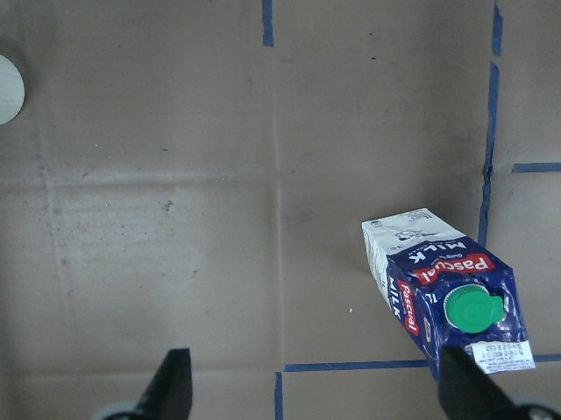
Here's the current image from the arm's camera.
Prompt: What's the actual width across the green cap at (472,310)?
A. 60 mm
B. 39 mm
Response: B. 39 mm

